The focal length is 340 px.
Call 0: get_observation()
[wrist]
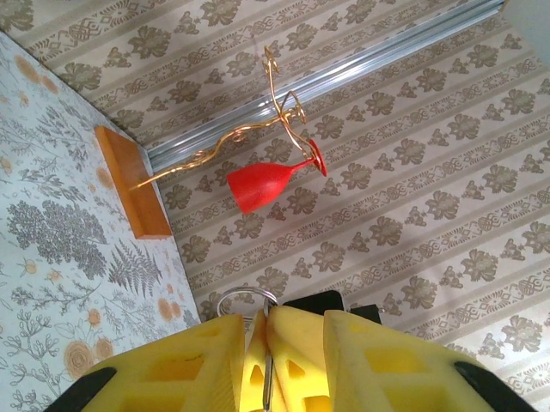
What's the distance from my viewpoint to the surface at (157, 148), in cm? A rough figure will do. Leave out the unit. 83
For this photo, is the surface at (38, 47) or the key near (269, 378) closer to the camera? key near (269, 378)
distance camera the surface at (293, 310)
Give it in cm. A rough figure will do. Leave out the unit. 11
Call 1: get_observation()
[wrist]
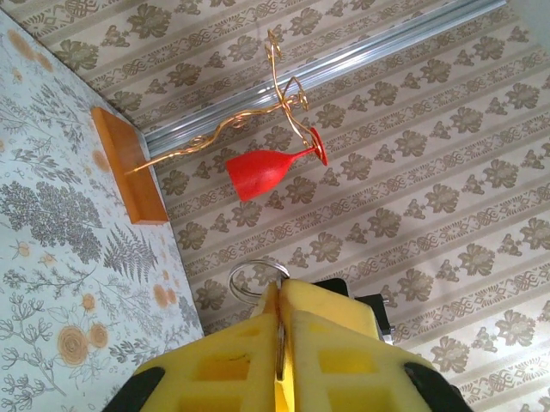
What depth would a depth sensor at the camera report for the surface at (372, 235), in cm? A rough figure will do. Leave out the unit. 71
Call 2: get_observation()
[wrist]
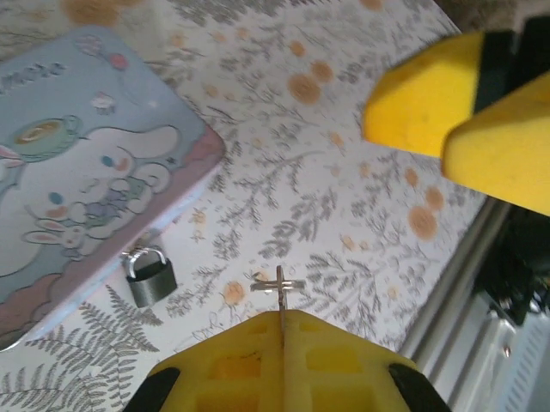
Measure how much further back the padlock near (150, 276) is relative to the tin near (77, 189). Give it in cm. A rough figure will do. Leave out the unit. 4
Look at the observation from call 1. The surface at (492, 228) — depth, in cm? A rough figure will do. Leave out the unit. 68
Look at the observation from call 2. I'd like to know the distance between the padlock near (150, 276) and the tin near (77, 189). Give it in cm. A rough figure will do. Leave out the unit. 8
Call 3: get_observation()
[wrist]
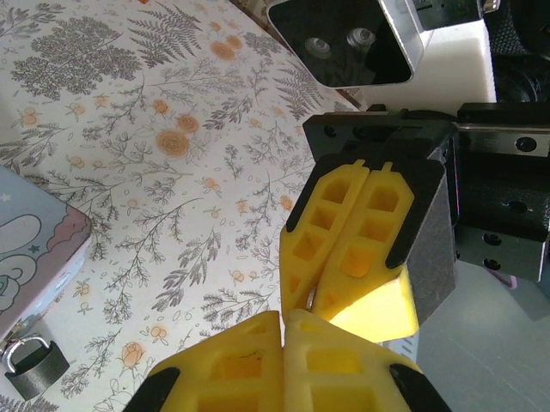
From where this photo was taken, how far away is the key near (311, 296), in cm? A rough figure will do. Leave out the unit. 11
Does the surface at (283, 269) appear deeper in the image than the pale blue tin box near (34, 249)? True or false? False
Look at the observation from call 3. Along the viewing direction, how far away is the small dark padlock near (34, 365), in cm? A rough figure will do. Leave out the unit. 23
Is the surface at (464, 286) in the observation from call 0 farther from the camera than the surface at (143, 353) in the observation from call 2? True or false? True
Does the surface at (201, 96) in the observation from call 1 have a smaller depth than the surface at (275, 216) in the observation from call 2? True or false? False
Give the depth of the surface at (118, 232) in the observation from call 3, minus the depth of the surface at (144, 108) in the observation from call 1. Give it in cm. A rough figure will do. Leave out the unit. -41
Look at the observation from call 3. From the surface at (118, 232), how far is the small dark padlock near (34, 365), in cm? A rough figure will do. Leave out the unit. 13
